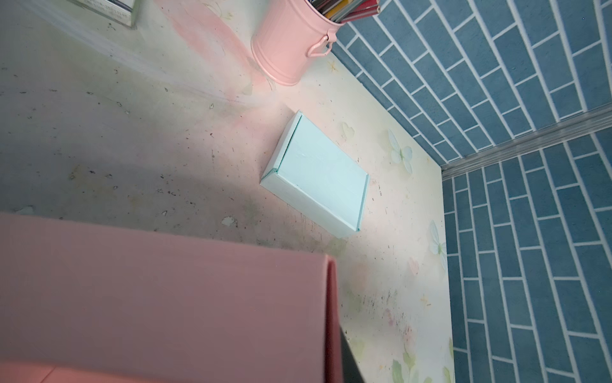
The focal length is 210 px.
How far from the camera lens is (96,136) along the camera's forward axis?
0.197 meters

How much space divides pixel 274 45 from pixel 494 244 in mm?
653

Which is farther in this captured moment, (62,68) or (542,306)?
(542,306)

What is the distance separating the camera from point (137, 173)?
0.209 meters

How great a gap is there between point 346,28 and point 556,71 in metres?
0.436

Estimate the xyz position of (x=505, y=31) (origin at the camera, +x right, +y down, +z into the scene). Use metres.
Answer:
(0.362, -0.297, 0.404)

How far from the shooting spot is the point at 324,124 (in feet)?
1.302

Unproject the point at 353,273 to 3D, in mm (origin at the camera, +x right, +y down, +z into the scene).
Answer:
(69, 110, 350)

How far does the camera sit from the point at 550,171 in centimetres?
52.3

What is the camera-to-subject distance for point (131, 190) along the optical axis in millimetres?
203

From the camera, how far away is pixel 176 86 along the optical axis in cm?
25.1

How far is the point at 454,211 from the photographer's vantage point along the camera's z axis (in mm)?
669

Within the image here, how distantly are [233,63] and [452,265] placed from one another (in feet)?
2.260

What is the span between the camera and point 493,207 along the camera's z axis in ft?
1.927

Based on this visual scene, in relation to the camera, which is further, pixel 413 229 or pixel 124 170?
pixel 413 229

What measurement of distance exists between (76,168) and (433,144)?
0.761 metres

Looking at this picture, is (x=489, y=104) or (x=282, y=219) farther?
(x=489, y=104)

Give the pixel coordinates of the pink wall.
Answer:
(166, 298)
